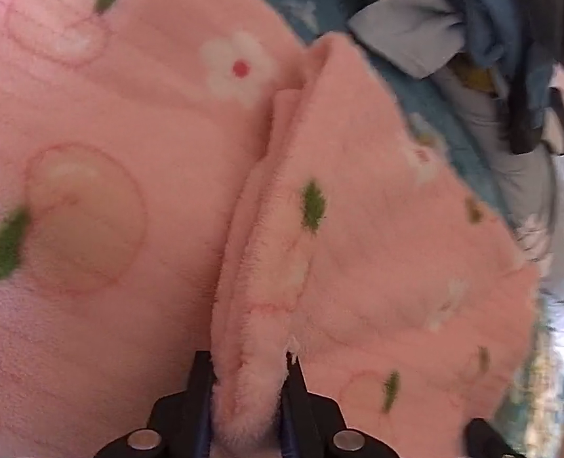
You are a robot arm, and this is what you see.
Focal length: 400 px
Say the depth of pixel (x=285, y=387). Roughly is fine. 10 centimetres
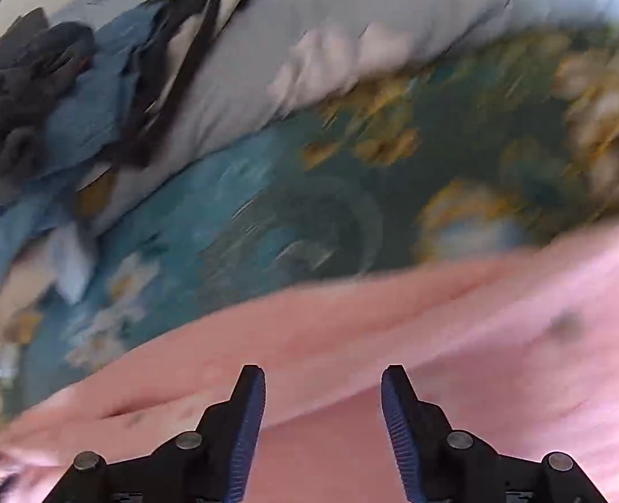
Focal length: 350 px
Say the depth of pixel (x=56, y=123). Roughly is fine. 29 centimetres
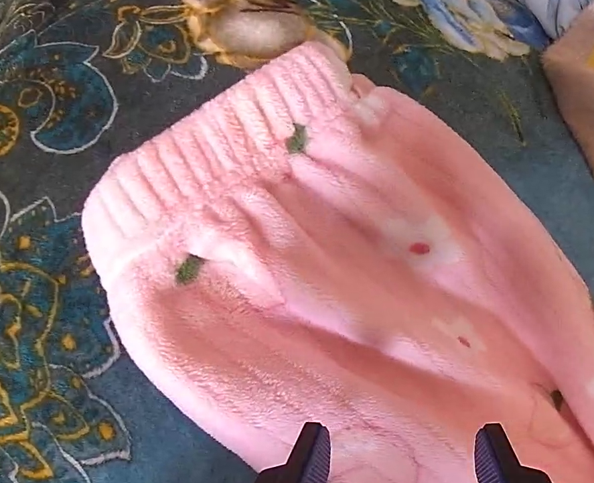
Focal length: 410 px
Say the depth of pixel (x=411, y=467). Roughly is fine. 14 centimetres
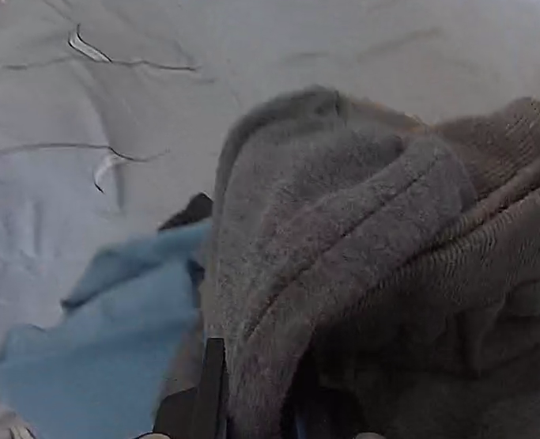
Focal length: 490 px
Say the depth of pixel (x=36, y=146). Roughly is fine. 53 centimetres
